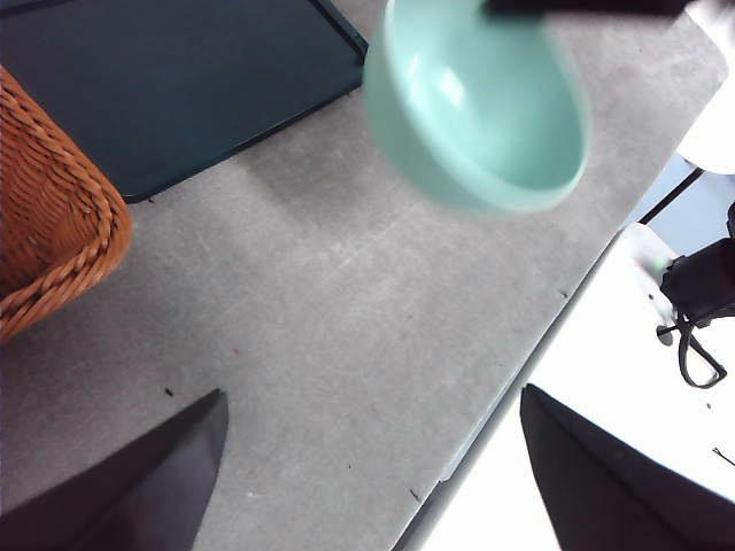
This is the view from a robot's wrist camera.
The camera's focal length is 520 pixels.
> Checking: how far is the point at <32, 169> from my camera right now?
26.3 centimeters.
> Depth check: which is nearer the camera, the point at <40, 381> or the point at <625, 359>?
The point at <40, 381>.
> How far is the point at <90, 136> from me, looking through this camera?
32.7 centimeters.
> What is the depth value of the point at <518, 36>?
31.0 centimeters.
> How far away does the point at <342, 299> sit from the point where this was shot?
35.6 centimeters.
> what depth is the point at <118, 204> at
25.4 centimeters.
